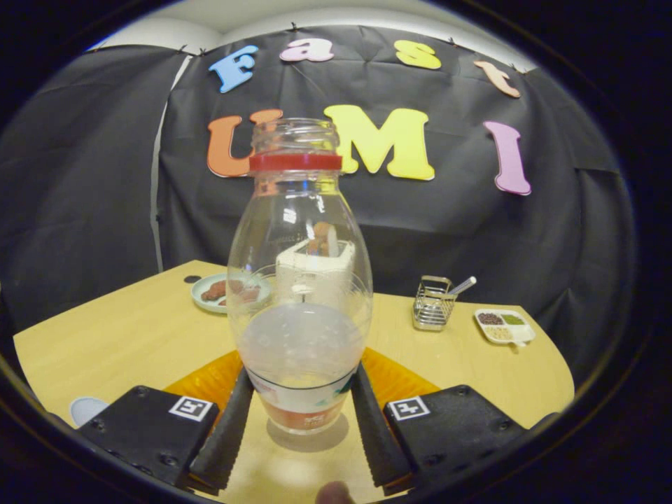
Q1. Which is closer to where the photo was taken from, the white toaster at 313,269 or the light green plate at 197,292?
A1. the white toaster

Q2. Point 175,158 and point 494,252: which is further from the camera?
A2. point 175,158

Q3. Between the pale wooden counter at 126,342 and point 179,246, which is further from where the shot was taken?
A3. point 179,246

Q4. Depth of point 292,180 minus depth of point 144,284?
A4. -43.4 centimeters

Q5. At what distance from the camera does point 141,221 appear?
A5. 74.2 centimeters

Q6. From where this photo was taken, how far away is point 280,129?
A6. 7.1 centimeters

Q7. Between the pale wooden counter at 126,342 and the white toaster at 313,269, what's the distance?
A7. 46.2 centimeters

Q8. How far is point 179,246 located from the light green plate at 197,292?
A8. 51.7 centimeters

